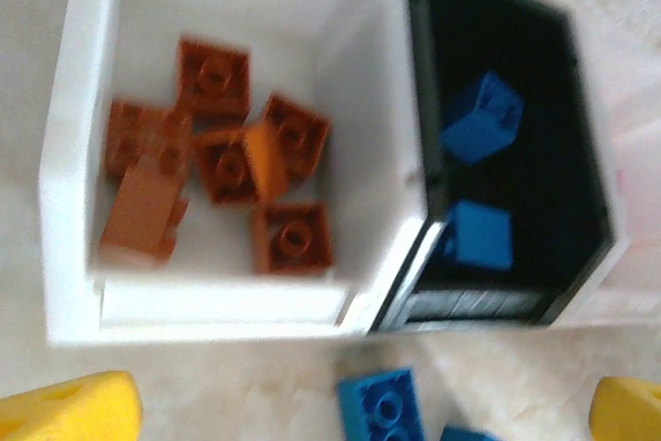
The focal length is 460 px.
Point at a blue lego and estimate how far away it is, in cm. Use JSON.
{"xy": [383, 427], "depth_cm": 20.6}
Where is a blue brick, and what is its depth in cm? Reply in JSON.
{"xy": [482, 116], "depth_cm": 25.6}
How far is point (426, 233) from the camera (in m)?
0.176
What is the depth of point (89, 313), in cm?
14.5
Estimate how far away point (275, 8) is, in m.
0.231
